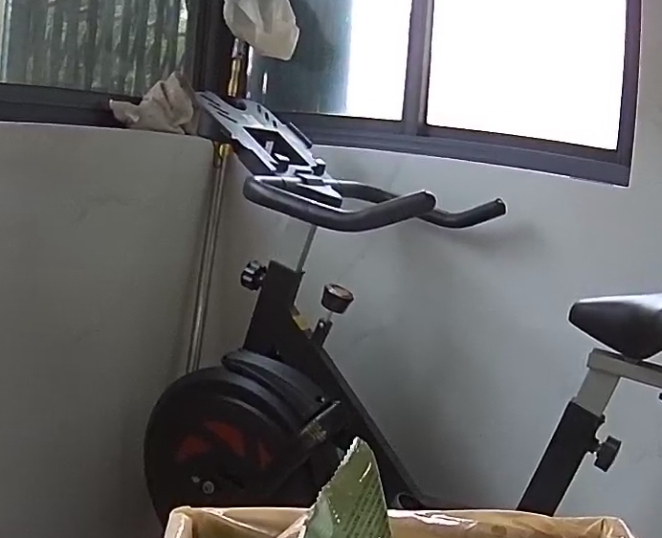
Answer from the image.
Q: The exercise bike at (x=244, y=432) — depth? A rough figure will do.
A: roughly 137 centimeters
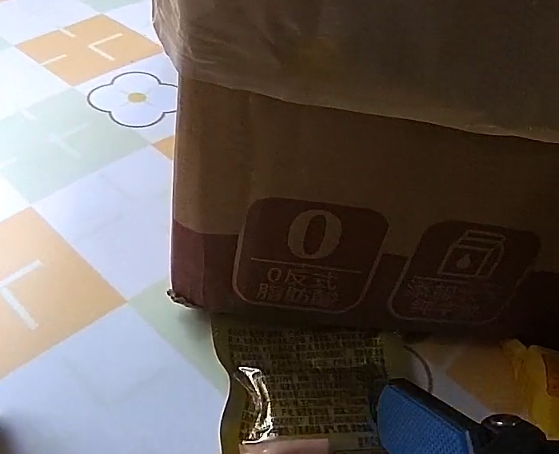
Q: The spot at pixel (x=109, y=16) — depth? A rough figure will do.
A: roughly 31 centimeters
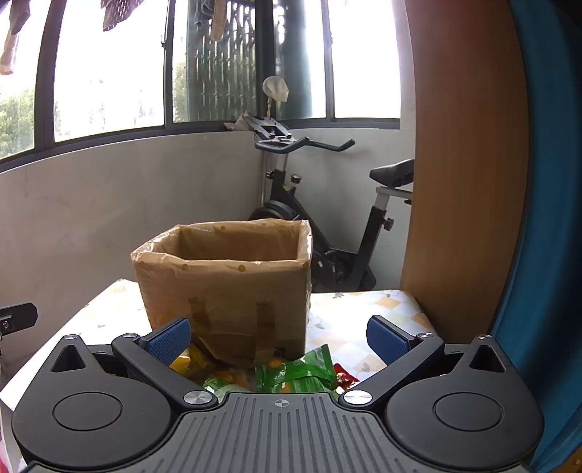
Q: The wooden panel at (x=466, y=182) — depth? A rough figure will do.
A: roughly 53 centimeters
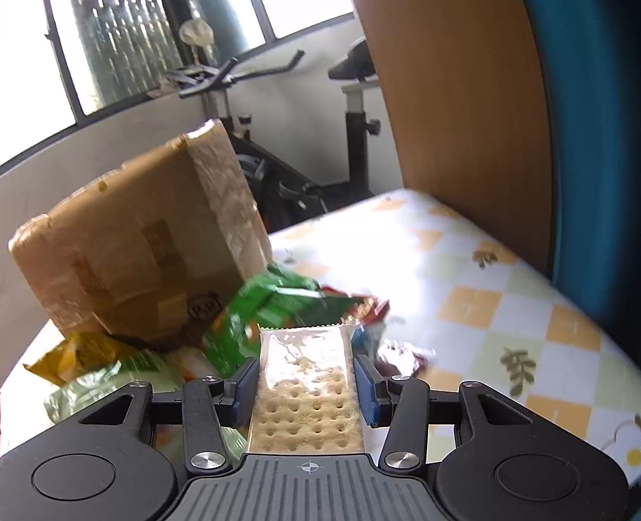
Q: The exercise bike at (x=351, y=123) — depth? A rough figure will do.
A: roughly 98 centimeters
